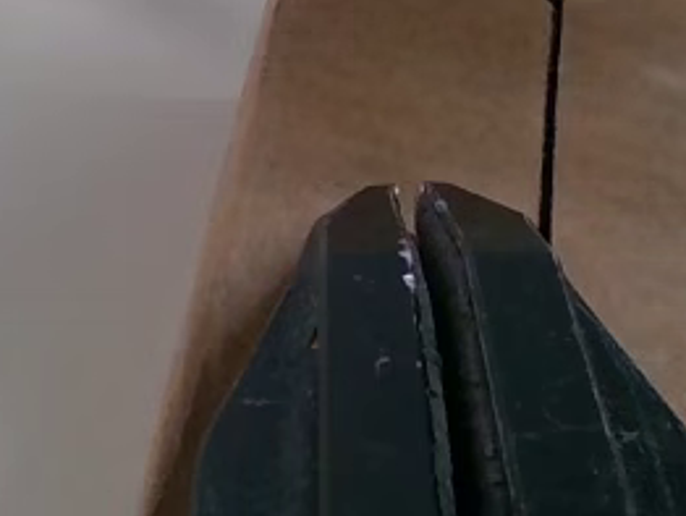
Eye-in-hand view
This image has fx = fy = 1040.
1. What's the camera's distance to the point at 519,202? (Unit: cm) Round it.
Looks like 11 centimetres.
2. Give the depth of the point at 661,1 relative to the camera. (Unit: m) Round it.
Estimated at 0.13 metres.
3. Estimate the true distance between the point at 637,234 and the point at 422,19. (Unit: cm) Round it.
I get 3 centimetres.
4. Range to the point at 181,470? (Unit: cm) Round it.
About 8 centimetres.
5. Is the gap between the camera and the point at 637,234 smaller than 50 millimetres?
no
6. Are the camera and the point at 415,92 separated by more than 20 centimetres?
no
